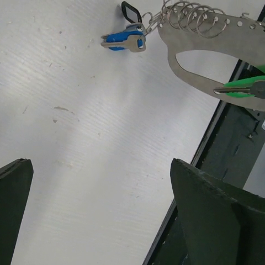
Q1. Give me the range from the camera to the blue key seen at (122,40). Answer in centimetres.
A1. 27.9 cm

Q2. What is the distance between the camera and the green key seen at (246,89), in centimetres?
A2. 22.6 cm

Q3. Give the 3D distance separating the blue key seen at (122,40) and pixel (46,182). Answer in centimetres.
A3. 19.2 cm

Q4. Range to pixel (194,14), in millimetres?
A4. 227 mm

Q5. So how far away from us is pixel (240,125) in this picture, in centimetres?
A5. 45.9 cm

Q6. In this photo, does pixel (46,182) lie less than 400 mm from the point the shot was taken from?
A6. yes

